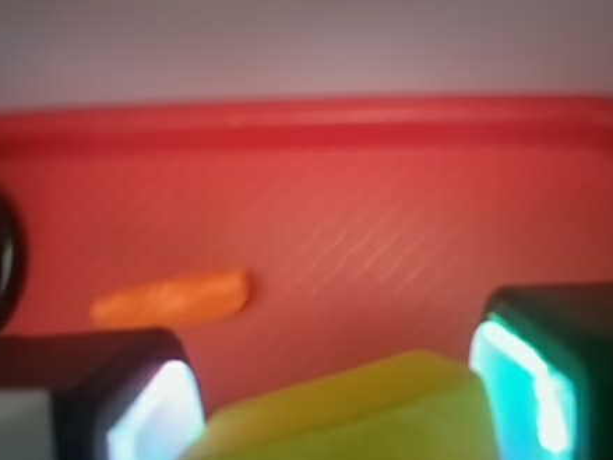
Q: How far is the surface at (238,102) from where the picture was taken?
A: 200 mm
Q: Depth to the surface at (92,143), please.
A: 213 mm
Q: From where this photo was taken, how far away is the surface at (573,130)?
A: 182 mm
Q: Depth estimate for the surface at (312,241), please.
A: 201 mm
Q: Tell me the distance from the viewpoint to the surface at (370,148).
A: 200 mm
